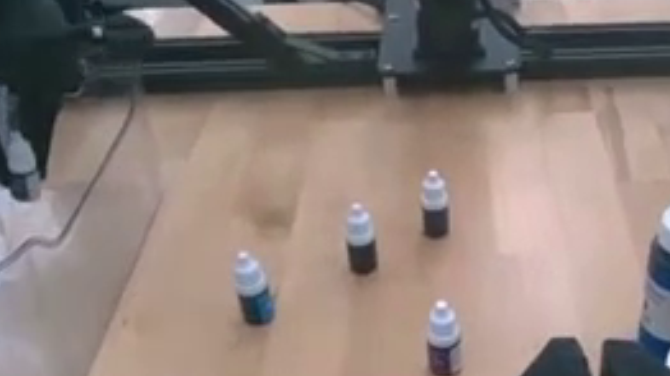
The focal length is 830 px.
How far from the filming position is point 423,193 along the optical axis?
1.854 feet

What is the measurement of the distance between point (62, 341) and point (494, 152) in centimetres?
33.9

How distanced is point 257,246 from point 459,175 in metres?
0.160

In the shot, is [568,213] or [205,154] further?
[205,154]

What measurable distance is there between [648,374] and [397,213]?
0.512 metres

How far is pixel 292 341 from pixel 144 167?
0.184 metres

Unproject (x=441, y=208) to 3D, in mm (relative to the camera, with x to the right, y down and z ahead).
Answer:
(72, 14, 561)

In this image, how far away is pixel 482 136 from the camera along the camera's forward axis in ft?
2.214

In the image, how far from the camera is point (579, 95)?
71.3 cm

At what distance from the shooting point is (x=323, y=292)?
1.773 feet

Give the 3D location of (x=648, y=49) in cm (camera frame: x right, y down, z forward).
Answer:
(28.4, -12.8, 73.2)

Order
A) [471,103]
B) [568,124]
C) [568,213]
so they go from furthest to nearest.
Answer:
[471,103]
[568,124]
[568,213]

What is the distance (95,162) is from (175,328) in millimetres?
215

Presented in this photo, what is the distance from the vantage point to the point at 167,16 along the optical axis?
926 mm

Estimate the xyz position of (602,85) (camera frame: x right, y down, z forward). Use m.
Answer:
(0.237, -0.093, 0.722)

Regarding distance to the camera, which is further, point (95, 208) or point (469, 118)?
point (469, 118)

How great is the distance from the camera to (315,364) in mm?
489

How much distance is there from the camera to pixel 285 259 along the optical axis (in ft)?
1.881

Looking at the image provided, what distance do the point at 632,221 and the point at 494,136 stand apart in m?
0.152

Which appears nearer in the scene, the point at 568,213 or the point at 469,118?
the point at 568,213

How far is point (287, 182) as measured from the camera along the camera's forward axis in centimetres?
65.0

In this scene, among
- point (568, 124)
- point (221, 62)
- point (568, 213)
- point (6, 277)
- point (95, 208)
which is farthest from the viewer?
point (221, 62)

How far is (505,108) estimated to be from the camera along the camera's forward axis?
0.706 meters
